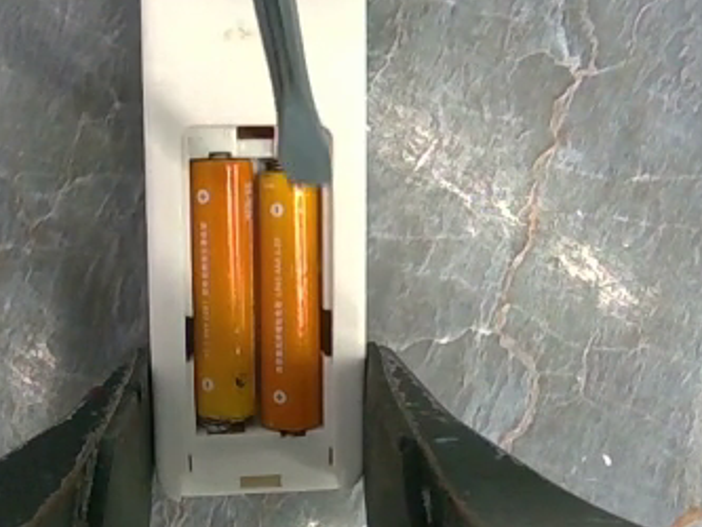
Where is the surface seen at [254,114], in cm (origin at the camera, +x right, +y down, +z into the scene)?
(-1.5, -2.3, 12.8)

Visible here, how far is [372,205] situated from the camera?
6.10 inches

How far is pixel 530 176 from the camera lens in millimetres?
161

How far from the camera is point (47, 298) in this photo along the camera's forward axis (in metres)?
0.144

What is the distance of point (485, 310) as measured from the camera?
0.162 metres

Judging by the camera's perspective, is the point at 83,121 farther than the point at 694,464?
No

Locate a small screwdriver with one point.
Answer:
(281,53)

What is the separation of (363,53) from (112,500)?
78 mm

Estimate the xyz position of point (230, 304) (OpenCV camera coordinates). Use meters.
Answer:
(-0.019, 0.007, 0.131)

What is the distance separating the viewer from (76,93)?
0.465 feet

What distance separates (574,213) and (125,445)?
100mm

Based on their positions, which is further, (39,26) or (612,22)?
(612,22)

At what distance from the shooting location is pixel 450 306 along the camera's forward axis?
0.160 metres

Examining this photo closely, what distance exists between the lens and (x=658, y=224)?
16.7 centimetres

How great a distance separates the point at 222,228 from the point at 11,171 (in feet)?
0.139

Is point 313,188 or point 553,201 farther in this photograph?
point 553,201

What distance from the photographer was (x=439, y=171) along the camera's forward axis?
0.515 feet

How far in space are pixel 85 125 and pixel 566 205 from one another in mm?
91

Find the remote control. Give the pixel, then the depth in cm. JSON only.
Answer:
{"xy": [188, 34], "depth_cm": 12.4}
